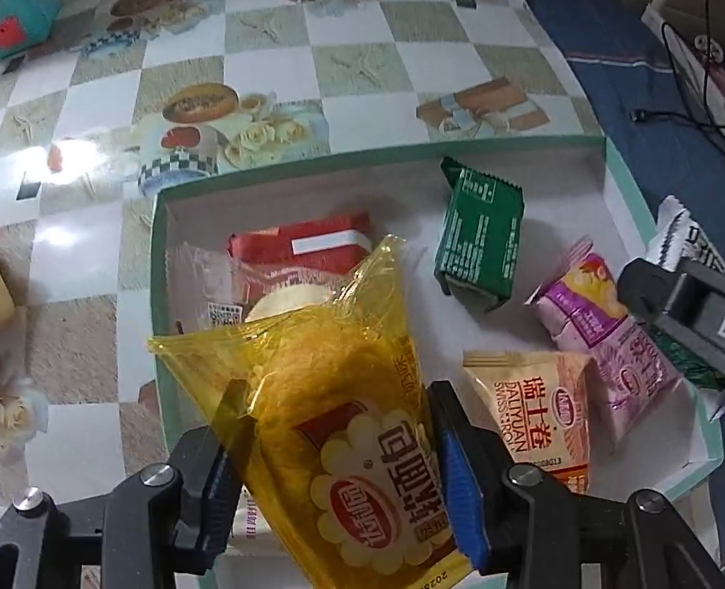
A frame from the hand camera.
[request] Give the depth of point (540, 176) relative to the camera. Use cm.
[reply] 27.2 cm.
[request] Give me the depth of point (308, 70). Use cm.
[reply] 28.7 cm.
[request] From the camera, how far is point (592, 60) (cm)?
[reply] 33.4 cm.
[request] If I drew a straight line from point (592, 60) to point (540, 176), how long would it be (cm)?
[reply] 18.3 cm.
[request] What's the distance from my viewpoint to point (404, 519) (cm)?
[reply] 9.6 cm.
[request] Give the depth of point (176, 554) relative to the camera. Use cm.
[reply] 6.4 cm.
